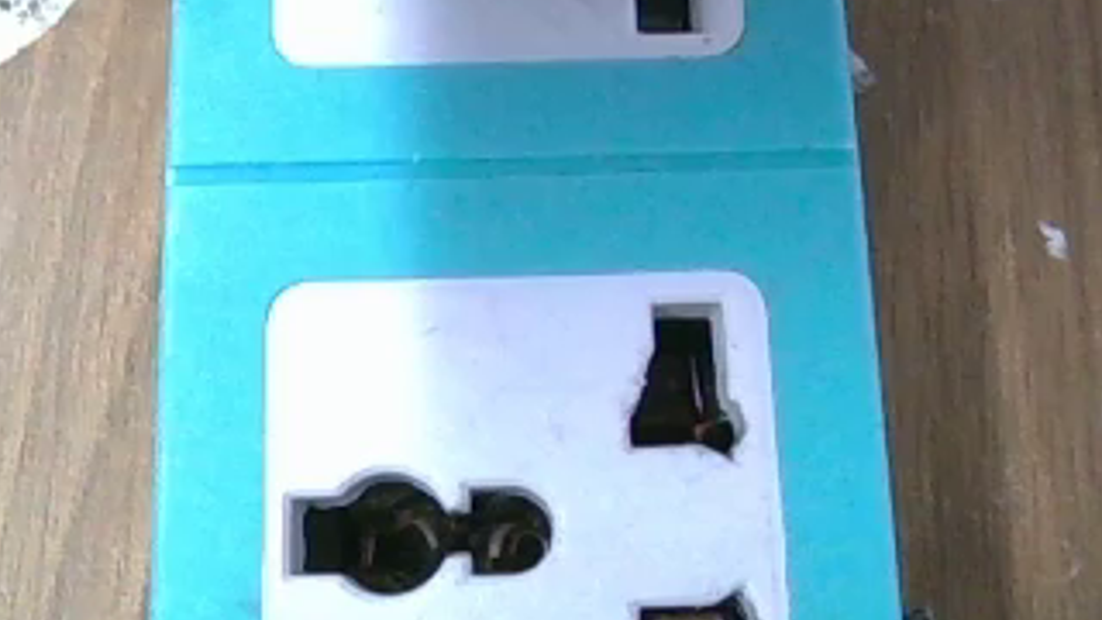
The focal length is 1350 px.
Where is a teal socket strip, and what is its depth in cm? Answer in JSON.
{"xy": [518, 208], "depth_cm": 8.9}
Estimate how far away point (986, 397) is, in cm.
12.1
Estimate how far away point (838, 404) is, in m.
0.088
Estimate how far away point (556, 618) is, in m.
0.085
